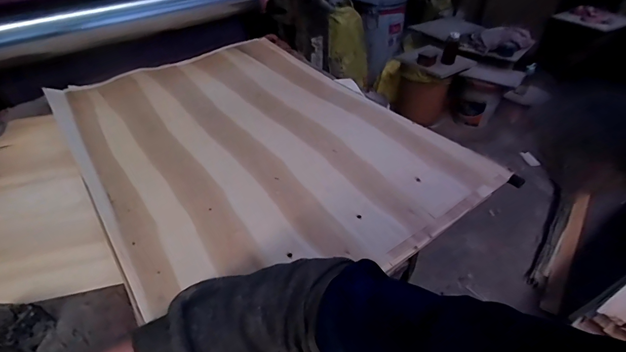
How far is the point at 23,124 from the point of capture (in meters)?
1.21

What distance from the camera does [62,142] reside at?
1.05 meters

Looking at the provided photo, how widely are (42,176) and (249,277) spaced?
936 millimetres

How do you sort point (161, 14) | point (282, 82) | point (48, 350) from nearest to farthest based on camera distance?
point (48, 350), point (282, 82), point (161, 14)

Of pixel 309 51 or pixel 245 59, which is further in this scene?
pixel 309 51

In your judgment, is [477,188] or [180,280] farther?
[477,188]

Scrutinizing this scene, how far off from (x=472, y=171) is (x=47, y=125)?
1361 mm

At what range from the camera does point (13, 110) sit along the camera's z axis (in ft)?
4.17

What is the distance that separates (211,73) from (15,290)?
968 millimetres

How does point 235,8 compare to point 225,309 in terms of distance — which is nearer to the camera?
point 225,309

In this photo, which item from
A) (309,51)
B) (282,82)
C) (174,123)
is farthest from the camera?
(309,51)

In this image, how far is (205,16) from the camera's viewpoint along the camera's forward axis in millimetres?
1686

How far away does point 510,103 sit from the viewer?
2.38 m

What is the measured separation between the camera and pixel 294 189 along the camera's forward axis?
859 millimetres

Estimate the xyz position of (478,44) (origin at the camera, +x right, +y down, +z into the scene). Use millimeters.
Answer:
(1181, -940, 2489)

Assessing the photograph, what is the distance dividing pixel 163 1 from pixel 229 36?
14.23 inches

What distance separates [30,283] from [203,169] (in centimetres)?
44.4

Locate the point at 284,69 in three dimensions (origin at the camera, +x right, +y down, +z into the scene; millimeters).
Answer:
(-118, -436, 1405)

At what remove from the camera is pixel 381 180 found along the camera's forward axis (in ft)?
2.89

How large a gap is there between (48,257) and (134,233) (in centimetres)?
20.4

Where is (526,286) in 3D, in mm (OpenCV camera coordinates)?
(994, 515, 1598)

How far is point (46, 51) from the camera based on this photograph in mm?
1366

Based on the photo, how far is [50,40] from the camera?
1367 millimetres
